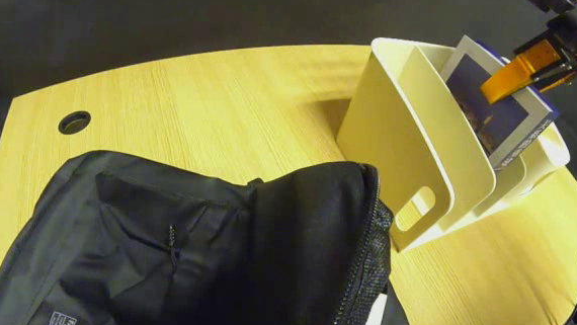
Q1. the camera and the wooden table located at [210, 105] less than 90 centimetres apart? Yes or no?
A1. yes

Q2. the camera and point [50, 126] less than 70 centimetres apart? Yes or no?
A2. yes

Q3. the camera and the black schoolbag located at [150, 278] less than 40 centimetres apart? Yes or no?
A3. yes

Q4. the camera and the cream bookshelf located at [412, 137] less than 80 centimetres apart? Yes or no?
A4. yes

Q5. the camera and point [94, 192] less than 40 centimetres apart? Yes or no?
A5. yes

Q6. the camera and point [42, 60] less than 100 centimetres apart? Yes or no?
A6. yes

